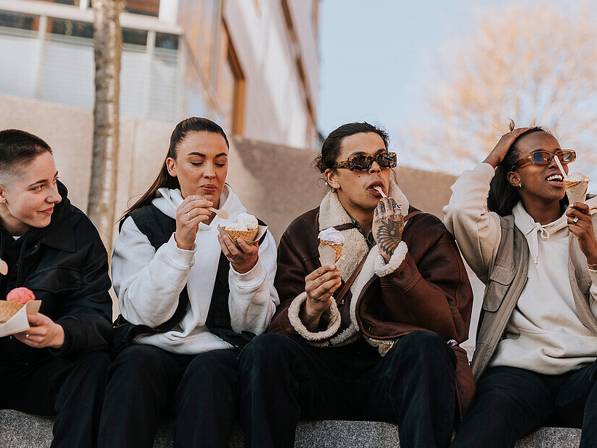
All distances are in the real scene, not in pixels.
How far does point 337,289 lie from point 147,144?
372 cm

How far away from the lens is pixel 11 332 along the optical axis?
283cm

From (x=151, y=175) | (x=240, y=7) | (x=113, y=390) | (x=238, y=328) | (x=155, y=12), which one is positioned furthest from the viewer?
(x=240, y=7)

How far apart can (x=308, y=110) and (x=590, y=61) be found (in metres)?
8.19

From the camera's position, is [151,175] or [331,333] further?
[151,175]

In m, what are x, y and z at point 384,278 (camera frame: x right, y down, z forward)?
(0.37, 0.23, 3.28)

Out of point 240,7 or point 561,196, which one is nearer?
point 561,196

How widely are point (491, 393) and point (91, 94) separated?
21.5ft

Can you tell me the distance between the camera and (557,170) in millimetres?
3900

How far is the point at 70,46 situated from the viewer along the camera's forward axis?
8520 millimetres

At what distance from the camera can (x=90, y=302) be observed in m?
3.43

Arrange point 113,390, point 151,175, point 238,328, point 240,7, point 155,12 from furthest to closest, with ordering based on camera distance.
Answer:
point 240,7
point 155,12
point 151,175
point 238,328
point 113,390

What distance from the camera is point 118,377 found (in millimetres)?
3033

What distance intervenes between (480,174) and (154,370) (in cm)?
191

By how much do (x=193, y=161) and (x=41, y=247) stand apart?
2.87ft

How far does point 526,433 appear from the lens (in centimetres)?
320

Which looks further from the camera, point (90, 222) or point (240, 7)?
point (240, 7)

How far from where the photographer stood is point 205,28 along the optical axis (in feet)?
36.2

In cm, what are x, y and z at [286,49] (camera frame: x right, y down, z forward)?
(-30, -418, 1831)

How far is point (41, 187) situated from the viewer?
3451 mm

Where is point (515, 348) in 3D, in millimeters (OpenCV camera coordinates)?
(1022, 589, 3621)

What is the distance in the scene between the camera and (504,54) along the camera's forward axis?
64.5 ft

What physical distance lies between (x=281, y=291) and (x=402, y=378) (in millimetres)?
916
